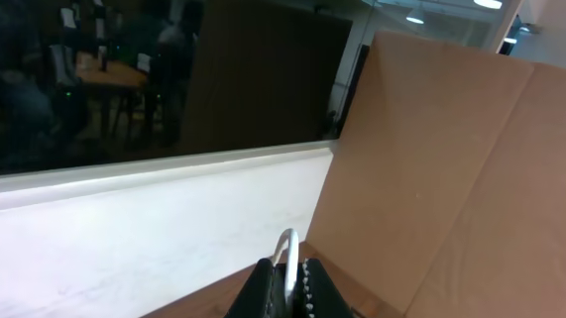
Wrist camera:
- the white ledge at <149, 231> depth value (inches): 25.7
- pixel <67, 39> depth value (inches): 18.9
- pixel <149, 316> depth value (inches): 29.4
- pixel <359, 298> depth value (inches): 38.9
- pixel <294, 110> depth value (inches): 36.9
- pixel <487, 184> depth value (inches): 30.7
